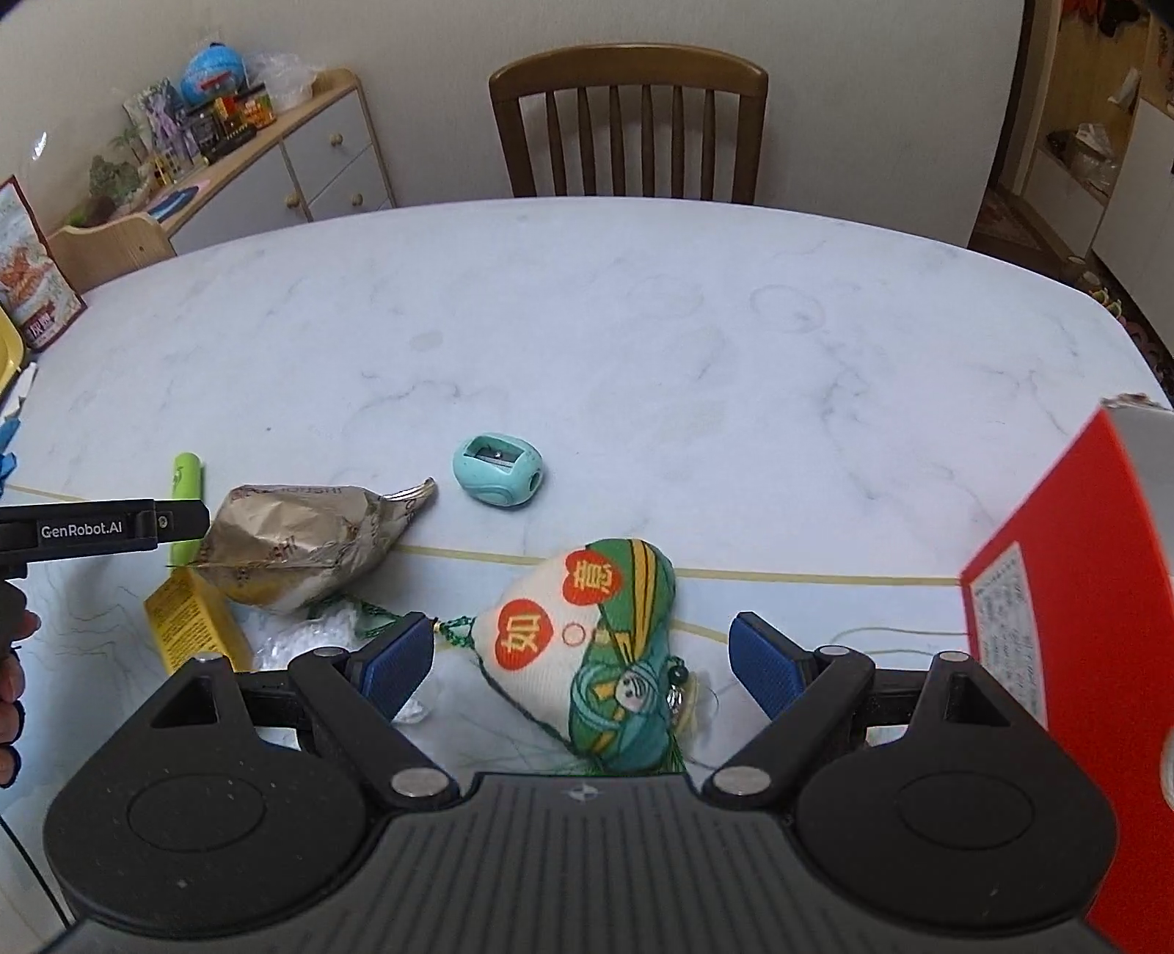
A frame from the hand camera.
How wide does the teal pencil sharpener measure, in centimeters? Roughly 3.9 cm.
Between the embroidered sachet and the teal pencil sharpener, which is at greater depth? The teal pencil sharpener.
